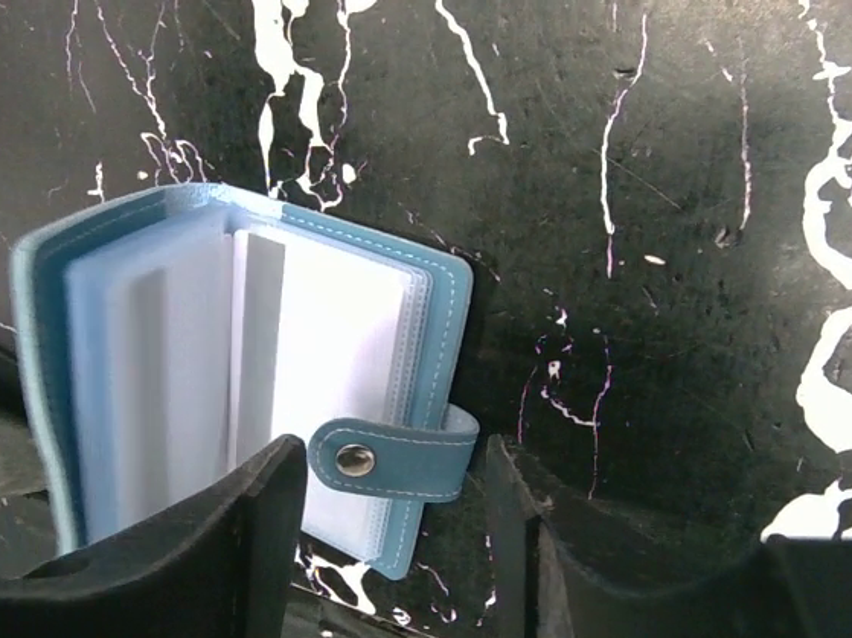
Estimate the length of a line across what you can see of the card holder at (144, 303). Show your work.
Physical size: about 9.8 cm
Edges: (18, 358), (446, 392)
Apparent size = sqrt((446 - 18)^2 + (392 - 358)^2) = 429 px
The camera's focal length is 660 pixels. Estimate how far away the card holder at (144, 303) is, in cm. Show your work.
Distance from the camera = focal length * physical size / apparent size = 660 * 9.8 / 429 = 15.1 cm
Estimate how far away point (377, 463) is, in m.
0.161
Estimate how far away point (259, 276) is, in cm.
18.0
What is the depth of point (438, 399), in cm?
17.7
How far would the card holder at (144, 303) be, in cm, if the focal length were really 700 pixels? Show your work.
Distance from the camera = focal length * physical size / apparent size = 700 * 9.8 / 429 = 16.0 cm
